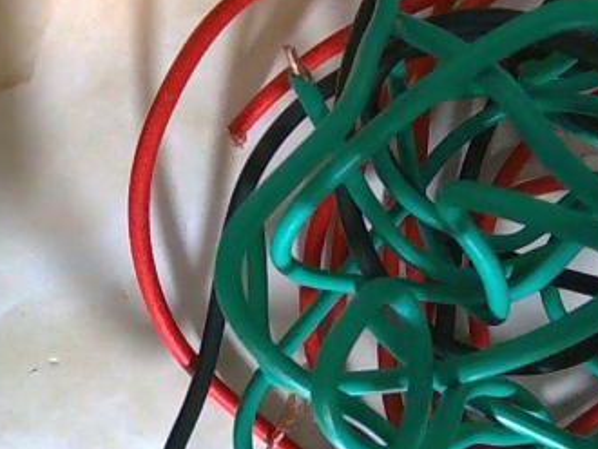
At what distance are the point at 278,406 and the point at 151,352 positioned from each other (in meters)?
0.023

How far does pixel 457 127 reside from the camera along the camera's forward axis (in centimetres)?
11.8

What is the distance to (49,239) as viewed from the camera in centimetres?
12.0

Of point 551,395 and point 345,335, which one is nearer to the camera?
point 345,335

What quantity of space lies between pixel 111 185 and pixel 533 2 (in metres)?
0.085

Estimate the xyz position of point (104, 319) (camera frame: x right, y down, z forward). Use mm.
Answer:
(-33, 16, 119)

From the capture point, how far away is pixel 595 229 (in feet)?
0.232

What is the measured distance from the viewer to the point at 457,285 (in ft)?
0.302

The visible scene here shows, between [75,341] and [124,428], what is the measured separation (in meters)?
0.017

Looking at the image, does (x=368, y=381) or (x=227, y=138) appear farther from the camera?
(x=227, y=138)

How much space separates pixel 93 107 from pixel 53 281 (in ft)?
0.100

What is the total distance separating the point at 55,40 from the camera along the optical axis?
0.125 m

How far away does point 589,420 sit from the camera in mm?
125

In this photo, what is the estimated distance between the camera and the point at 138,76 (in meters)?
0.126

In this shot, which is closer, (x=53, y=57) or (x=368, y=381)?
(x=368, y=381)

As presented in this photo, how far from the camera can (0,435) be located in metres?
0.114

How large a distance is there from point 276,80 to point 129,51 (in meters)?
0.026

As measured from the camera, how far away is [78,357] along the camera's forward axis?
117 millimetres

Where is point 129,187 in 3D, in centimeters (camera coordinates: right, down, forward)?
(-2.7, -0.6, 11.5)

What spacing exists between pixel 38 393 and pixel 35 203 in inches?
1.25

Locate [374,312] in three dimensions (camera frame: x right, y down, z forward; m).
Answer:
(0.008, 0.010, 0.078)
